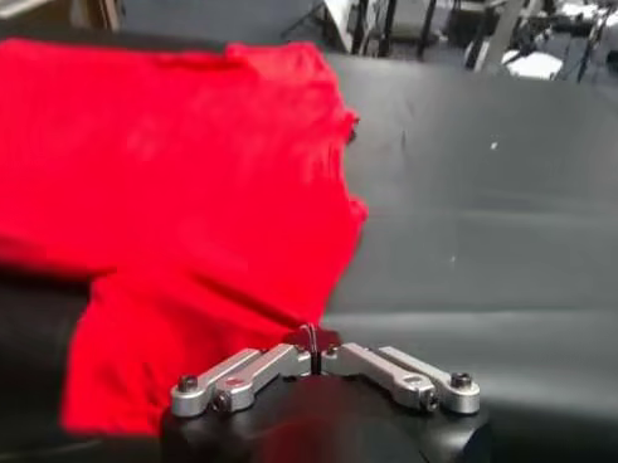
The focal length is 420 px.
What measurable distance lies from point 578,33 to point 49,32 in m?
1.494

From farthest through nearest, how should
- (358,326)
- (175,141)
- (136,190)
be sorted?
(175,141)
(136,190)
(358,326)

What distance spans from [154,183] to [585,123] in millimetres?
556

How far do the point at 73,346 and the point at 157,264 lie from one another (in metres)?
0.075

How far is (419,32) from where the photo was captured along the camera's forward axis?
11.421ft

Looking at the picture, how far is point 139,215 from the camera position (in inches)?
13.04

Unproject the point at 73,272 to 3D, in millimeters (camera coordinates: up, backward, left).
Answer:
(-29, -285, 167)

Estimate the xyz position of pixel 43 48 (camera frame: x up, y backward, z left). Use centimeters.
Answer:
(24.9, -54.6, 36.1)

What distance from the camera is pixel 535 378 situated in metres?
0.269

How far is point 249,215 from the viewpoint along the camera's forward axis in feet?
1.139

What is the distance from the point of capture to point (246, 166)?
397 millimetres

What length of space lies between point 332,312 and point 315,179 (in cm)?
14.5

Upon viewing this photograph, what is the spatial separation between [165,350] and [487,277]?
9.76 inches

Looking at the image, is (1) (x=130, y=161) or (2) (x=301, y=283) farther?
(1) (x=130, y=161)

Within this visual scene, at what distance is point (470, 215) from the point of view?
0.392 metres

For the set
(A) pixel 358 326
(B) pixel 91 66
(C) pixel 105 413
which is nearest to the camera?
(C) pixel 105 413

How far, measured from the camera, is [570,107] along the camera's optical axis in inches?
23.71

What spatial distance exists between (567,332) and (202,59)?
0.511 meters

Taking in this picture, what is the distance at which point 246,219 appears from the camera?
34.3 centimetres

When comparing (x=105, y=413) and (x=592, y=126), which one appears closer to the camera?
(x=105, y=413)

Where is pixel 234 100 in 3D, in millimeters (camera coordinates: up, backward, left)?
(158, -496, 90)

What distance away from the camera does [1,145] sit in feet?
1.267
